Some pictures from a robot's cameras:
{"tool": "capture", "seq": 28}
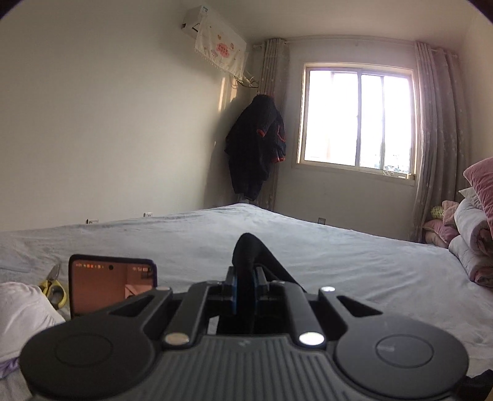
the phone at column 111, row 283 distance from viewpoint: 0.5 ft
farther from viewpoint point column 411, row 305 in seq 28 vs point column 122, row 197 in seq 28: point column 122, row 197 in seq 28
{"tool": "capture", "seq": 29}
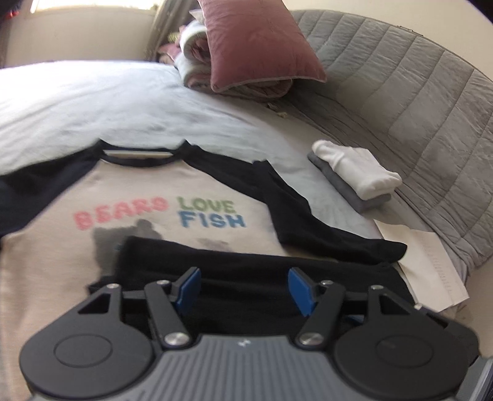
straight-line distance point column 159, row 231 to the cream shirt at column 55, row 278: 0.4 ft
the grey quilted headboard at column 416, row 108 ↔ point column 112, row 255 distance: 2.9 ft
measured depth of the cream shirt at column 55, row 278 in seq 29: 0.5 ft
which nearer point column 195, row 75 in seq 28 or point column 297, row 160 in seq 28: point column 195, row 75 in seq 28
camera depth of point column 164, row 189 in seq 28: 6.2 ft
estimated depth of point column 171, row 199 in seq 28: 6.4 ft
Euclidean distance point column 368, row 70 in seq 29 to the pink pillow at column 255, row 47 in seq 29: 1.5 ft
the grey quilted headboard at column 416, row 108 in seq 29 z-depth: 1.8 ft
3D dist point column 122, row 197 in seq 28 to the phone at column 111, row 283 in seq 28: 5.3 ft
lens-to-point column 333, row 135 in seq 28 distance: 7.9 ft
